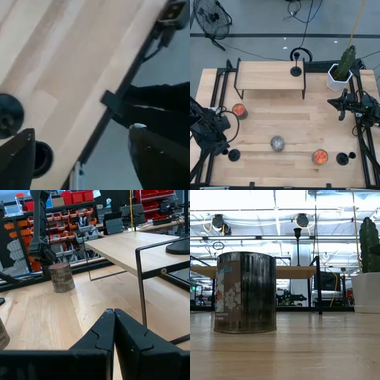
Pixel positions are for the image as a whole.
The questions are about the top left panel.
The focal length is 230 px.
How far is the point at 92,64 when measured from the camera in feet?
1.33

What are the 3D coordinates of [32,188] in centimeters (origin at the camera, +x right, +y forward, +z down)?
(-10.5, 37.4, 15.7)

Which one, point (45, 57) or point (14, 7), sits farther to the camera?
point (45, 57)

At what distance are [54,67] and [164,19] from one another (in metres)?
0.23

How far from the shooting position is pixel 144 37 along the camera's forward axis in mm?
460

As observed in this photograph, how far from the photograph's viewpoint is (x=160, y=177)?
0.08 m

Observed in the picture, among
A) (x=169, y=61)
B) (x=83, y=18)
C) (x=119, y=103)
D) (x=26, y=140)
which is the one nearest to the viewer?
(x=26, y=140)

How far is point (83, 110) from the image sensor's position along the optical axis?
0.41 meters

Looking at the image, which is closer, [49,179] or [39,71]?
[39,71]

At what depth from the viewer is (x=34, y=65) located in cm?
34.8

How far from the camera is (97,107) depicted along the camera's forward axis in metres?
0.42

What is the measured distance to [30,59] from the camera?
0.34m

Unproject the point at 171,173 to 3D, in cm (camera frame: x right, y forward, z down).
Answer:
(2.4, 7.7, 2.5)

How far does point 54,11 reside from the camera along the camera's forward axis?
1.161 feet

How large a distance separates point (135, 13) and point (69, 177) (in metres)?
0.32

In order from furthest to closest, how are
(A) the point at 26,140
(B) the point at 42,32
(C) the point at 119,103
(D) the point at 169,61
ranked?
(D) the point at 169,61
(C) the point at 119,103
(B) the point at 42,32
(A) the point at 26,140

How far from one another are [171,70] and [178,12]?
4.277 ft

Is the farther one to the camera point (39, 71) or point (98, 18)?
point (98, 18)

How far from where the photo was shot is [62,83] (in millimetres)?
379

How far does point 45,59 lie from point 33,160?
278mm

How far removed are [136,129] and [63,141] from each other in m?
0.31

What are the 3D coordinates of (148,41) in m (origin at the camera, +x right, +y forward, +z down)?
(0.100, 0.462, -0.102)

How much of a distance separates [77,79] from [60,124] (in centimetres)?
8.2
